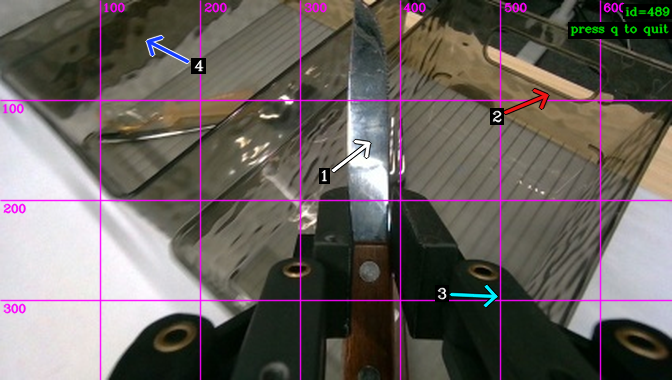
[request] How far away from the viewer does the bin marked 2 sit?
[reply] From the lens, the bin marked 2 is about 10.3 inches away.
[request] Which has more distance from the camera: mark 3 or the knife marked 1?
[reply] For the knife marked 1 versus mark 3, the deeper object is the knife marked 1.
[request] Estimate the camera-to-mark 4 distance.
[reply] From where the picture was taken, mark 4 is about 11.9 inches away.
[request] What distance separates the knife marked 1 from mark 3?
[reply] In the real scene, the knife marked 1 and mark 3 are separated by 2.1 inches, point to point.
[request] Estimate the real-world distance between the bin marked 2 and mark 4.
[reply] The Euclidean distance from the bin marked 2 to mark 4 measures 13.1 inches.
